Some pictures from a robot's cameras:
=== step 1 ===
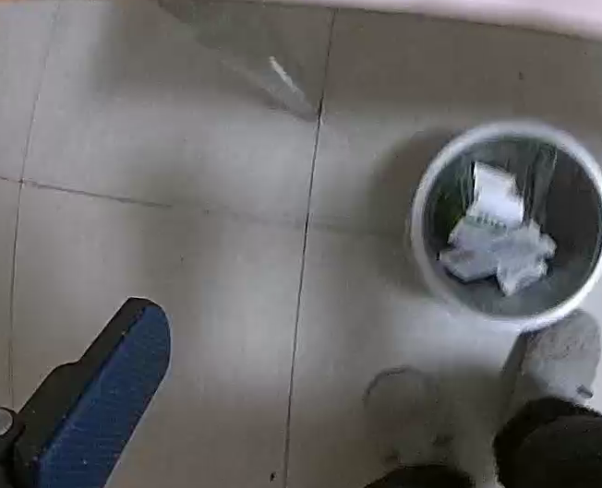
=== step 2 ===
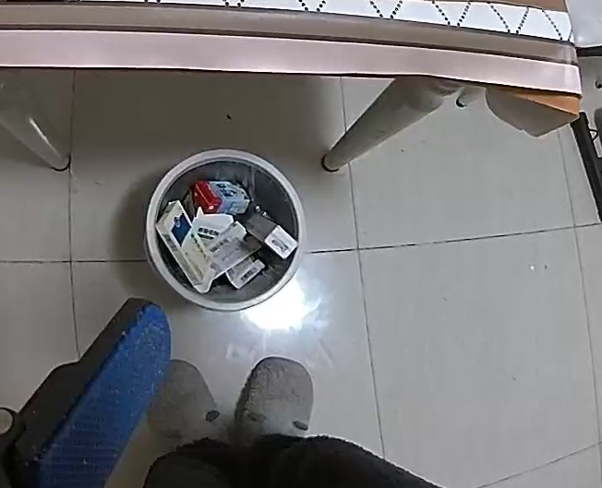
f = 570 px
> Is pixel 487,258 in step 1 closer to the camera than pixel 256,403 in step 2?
yes
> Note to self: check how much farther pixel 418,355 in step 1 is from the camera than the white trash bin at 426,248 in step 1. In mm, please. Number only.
232
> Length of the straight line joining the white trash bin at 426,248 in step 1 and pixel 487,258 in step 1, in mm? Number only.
112
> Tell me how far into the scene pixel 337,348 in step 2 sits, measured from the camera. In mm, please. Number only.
1150
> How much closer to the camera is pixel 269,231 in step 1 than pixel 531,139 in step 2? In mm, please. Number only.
390
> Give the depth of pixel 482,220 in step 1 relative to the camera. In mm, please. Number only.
700
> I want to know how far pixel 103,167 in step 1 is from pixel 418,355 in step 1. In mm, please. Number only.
636
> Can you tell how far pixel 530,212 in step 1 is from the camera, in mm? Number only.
771
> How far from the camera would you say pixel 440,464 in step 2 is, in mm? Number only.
1174
